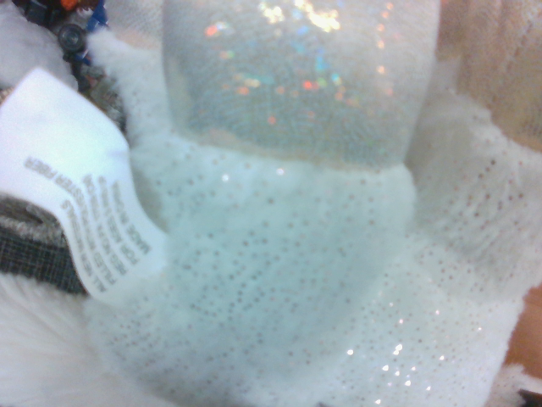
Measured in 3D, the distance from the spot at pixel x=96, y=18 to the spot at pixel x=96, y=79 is 5.6 cm.
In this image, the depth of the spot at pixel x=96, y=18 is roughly 48.6 cm.
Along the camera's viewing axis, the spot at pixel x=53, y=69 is 47.5 cm out.
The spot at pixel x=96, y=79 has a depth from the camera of 50.1 cm.
